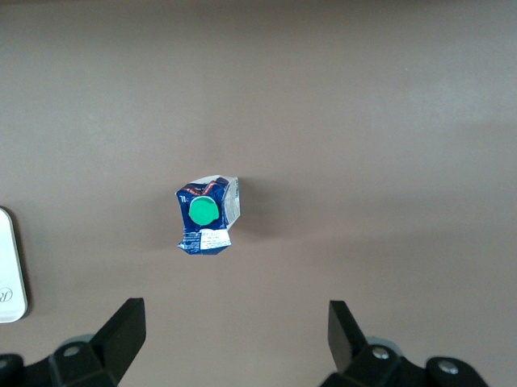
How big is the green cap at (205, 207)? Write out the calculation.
True span ≈ 3.4 cm
Edges: (191, 217), (215, 202)
Apparent span = √((215 - 191)² + (217 - 202)²) = 28 px
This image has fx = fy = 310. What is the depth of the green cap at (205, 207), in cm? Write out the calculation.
Depth = focal length · true span / apparent span = 310 · 3.4 / 28 = 37.6 cm
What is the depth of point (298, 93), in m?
0.533
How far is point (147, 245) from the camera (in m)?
0.568
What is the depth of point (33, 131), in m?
0.539
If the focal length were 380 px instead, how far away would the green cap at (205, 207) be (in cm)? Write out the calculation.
Depth = focal length · true span / apparent span = 380 · 3.4 / 28 = 46.1 cm
